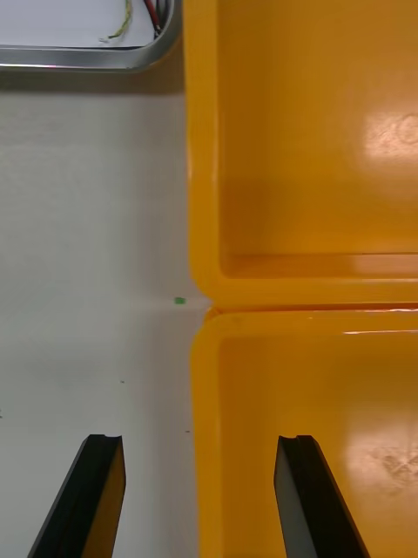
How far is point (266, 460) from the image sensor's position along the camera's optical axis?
0.280 metres

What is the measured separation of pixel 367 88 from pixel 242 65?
8.4cm

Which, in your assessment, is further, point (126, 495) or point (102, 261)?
point (126, 495)

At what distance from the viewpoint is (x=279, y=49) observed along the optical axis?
223 mm

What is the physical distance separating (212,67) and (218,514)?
25.9 centimetres

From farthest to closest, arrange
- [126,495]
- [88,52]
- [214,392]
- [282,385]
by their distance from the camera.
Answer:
[126,495] → [282,385] → [88,52] → [214,392]

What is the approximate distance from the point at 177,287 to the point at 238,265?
0.056 meters

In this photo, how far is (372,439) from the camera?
0.273 m

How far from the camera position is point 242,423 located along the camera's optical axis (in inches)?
10.80

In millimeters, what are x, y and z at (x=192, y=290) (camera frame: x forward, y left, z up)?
(259, 7, -9)

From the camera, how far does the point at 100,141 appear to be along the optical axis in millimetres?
241

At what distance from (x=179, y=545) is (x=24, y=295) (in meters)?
0.258

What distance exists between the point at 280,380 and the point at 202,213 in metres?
0.154

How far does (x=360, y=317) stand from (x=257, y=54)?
18.0cm

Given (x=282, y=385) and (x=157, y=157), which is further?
(x=282, y=385)

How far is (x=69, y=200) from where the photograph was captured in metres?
0.250

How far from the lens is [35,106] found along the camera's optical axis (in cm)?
23.8

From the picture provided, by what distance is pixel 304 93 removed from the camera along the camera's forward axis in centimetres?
22.7

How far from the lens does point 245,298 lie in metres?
0.189

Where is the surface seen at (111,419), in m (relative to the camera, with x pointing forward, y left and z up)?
(0.279, 0.074, -0.115)

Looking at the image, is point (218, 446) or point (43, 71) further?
point (43, 71)

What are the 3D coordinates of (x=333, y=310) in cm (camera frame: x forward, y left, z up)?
(19.0, -7.3, -1.8)

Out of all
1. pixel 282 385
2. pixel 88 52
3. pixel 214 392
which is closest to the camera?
pixel 214 392
